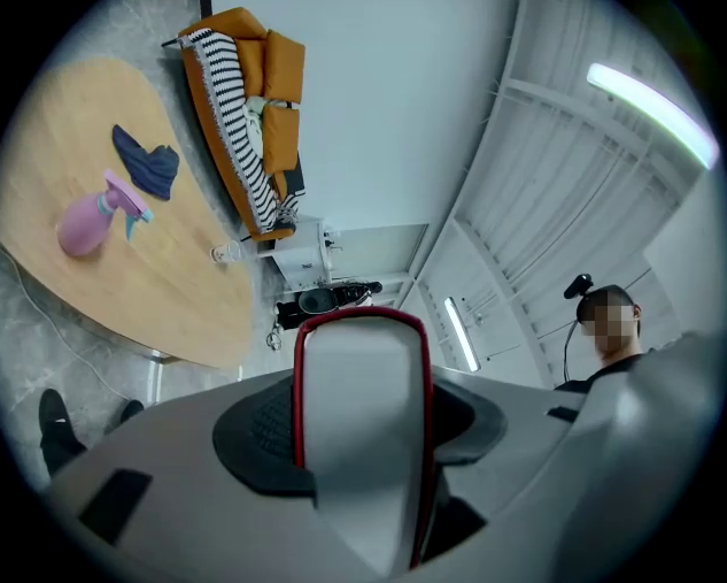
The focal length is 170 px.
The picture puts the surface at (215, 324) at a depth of 0.46 m.
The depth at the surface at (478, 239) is 2.09 m.
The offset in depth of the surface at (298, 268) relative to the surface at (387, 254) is -1.11 m.
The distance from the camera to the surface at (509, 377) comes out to 1.80 m.
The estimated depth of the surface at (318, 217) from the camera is 2.12 m.
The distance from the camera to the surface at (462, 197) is 2.00 m.
